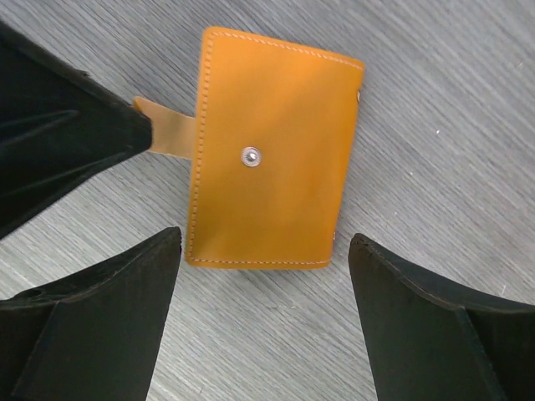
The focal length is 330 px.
Q: Sideways distance, fingertips to the holder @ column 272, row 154? (in millimetres)
A: right 4
Q: How far does the TCP still need to travel forward to reach the level of the holder? (in millimetres) Leave out the unit.
A: 29
